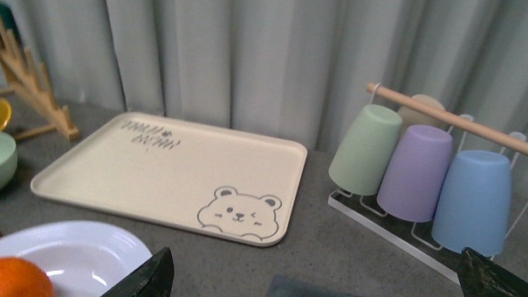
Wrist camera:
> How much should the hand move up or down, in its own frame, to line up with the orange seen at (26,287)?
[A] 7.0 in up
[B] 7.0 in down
B
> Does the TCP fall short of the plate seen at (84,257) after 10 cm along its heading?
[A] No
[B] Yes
B
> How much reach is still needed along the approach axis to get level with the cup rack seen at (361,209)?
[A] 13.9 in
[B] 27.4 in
A
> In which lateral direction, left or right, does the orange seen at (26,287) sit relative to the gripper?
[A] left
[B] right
A
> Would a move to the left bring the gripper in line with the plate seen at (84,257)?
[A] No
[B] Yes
B
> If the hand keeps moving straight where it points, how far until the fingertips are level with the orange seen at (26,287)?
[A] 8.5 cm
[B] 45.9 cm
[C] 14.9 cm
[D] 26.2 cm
C
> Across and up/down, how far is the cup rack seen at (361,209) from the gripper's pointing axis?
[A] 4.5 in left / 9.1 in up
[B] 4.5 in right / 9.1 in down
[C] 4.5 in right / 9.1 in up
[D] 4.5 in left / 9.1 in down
B
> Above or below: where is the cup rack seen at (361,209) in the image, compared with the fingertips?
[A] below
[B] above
B
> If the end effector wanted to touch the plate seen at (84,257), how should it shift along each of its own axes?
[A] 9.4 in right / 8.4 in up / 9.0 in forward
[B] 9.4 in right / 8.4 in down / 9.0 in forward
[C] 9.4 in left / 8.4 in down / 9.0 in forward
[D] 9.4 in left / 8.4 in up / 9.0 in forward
C
